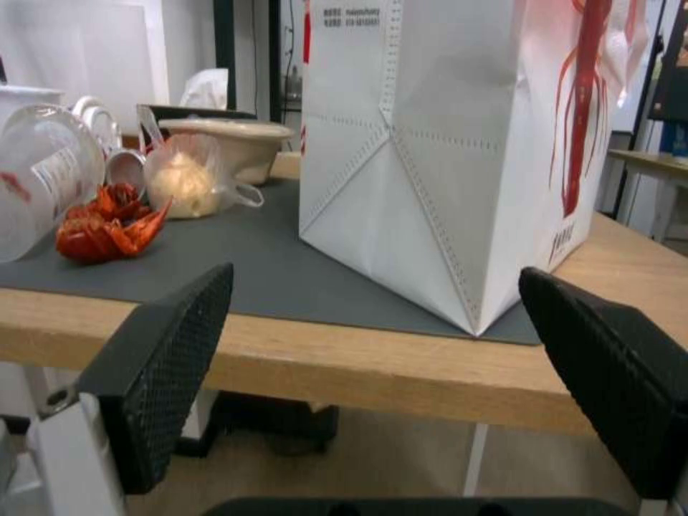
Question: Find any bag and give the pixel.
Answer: (444, 158)

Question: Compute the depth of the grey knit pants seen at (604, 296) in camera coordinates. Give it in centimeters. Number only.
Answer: Not in this picture

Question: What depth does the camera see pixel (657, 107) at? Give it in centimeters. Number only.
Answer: 106.1

